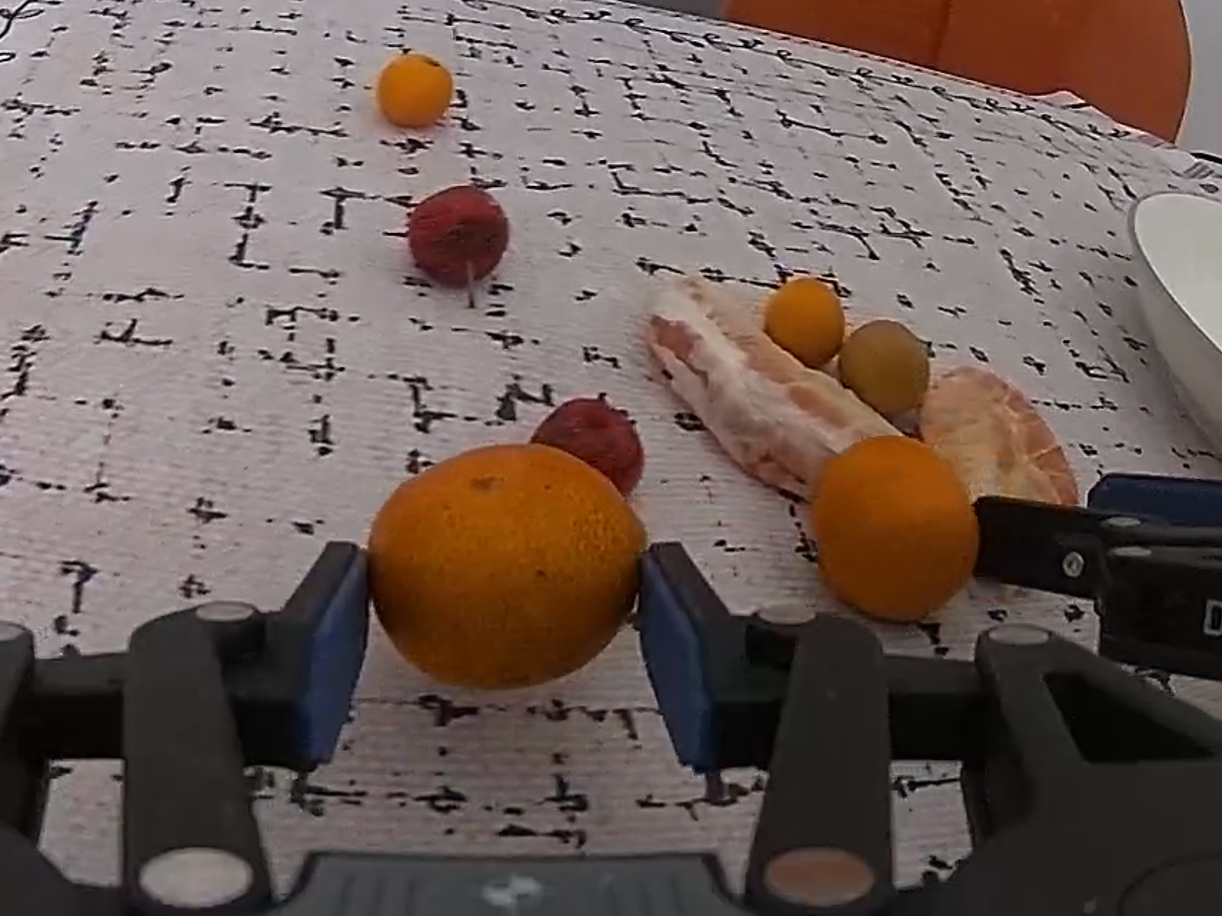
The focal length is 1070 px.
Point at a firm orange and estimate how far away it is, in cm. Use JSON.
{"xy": [508, 563], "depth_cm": 14.1}
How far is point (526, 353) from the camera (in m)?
0.26
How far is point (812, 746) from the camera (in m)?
0.08
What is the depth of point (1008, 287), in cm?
34.8
